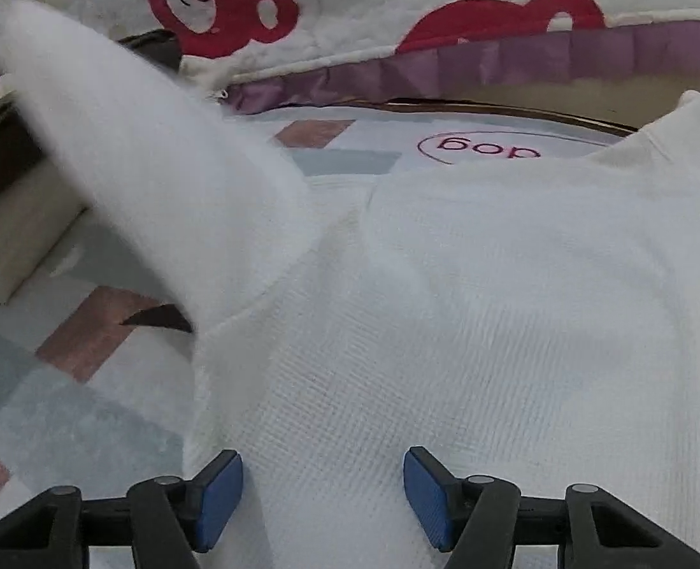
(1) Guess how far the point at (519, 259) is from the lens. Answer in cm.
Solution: ~22.2 centimetres.
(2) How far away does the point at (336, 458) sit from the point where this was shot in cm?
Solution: ~14.3 centimetres.
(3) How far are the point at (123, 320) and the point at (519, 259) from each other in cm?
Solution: ~22.2 centimetres.
